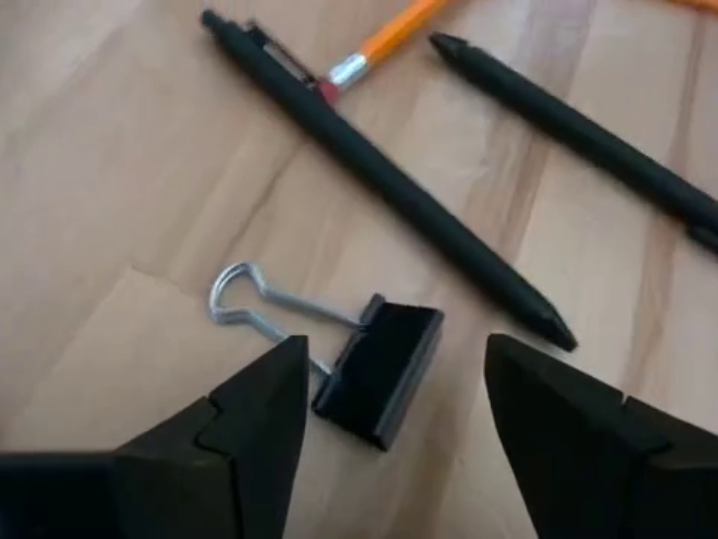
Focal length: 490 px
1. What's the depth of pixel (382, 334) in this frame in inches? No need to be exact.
5 inches.
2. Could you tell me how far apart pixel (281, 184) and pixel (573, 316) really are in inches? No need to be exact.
4 inches.
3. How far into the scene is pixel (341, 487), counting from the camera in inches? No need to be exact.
4 inches.
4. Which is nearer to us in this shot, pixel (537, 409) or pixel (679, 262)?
Pixel (537, 409).
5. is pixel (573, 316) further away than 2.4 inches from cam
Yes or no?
Yes.
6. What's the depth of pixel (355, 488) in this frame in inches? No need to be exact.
4 inches.
